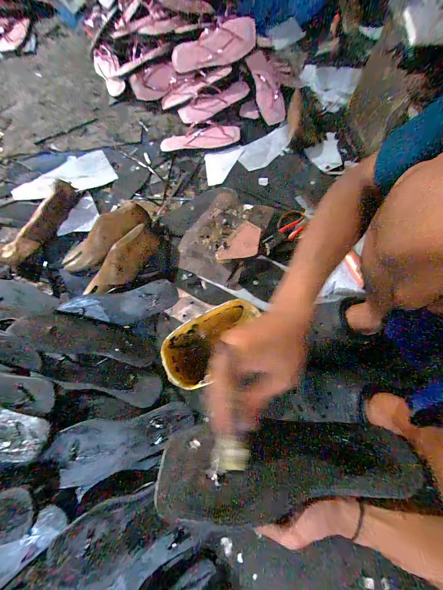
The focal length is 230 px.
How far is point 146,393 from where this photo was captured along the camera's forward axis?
46.3 cm

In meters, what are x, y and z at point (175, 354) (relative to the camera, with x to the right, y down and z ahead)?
(-0.086, 0.111, 0.437)

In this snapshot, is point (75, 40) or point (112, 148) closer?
point (112, 148)

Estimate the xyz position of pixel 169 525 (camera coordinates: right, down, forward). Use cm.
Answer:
(-8.3, 37.0, 37.4)

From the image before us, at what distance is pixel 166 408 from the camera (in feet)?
1.486

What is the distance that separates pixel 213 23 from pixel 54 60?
0.694m

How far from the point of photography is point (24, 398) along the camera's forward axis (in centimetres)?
43.0

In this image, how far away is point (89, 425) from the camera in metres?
0.425

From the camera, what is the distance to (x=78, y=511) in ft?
1.219

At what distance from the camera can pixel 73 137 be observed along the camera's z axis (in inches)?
28.55

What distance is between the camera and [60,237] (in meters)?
0.628

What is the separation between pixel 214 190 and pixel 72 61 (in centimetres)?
88.6

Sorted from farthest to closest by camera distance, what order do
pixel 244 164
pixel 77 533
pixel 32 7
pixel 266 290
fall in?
pixel 32 7 → pixel 244 164 → pixel 266 290 → pixel 77 533

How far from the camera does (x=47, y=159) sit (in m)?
0.704

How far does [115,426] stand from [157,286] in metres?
0.286

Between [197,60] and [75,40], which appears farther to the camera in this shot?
[75,40]

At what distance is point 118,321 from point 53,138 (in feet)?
2.196

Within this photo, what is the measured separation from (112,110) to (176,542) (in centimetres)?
116.2

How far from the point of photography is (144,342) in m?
0.507

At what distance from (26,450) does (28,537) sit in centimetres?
12.3

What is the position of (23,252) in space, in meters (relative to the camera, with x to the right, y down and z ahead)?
(-0.485, -0.105, 0.572)

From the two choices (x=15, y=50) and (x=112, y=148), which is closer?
(x=112, y=148)

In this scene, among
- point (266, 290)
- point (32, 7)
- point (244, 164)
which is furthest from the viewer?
point (32, 7)
